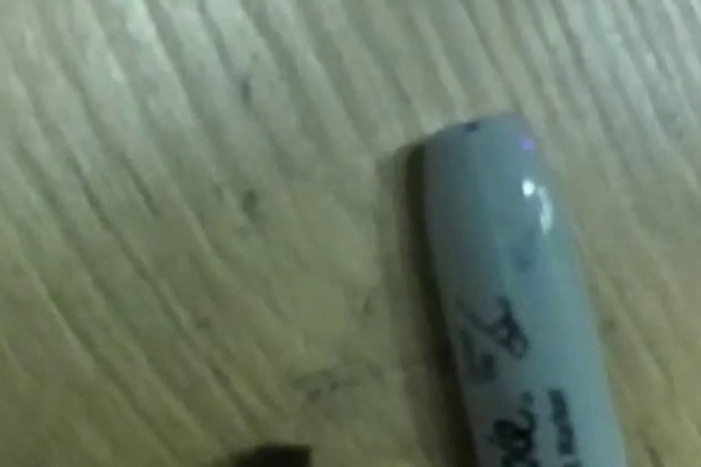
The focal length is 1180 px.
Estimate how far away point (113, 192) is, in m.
0.162
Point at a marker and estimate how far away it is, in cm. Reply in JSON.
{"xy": [506, 266], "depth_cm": 16.2}
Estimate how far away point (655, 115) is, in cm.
18.0
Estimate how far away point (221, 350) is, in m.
0.167
